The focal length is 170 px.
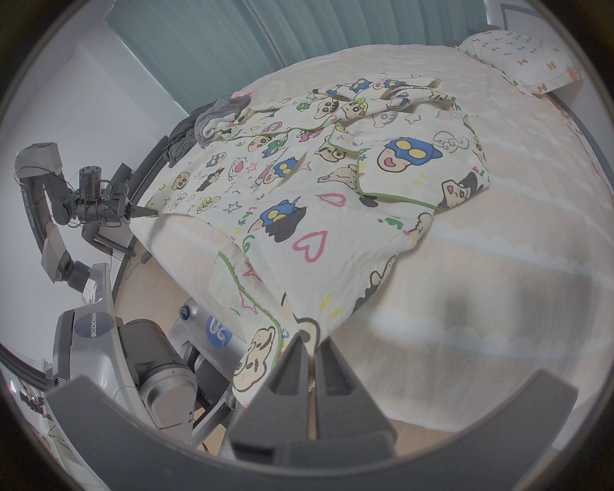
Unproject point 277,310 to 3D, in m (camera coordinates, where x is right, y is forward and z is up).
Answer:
(-0.018, 0.100, -0.041)

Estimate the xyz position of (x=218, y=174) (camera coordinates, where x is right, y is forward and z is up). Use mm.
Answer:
(-155, 258, 126)

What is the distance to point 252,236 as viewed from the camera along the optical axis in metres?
0.124

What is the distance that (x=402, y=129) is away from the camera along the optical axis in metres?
0.151

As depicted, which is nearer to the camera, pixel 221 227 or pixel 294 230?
pixel 294 230

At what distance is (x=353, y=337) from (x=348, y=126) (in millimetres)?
255

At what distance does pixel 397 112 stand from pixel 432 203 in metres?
0.165

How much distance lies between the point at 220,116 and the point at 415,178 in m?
0.642

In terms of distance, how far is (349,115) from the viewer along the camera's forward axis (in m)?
0.196

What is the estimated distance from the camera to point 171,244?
26.2 centimetres

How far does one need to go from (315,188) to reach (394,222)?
6.4cm

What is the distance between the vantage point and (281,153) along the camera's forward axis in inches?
8.60

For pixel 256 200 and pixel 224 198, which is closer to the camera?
pixel 256 200

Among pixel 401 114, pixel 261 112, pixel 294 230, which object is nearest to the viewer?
pixel 294 230

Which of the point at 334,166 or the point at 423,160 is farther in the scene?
the point at 334,166

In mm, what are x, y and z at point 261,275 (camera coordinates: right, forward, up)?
(-28, 102, -19)

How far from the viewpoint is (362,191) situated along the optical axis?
129 mm

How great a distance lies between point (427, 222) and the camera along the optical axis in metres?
0.105

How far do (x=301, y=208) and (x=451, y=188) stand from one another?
4.89 inches

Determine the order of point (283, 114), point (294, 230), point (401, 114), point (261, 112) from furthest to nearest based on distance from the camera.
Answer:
1. point (261, 112)
2. point (283, 114)
3. point (401, 114)
4. point (294, 230)

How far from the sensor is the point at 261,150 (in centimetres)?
25.2

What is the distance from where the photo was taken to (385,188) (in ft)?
0.402

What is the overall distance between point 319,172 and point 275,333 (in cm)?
15.7
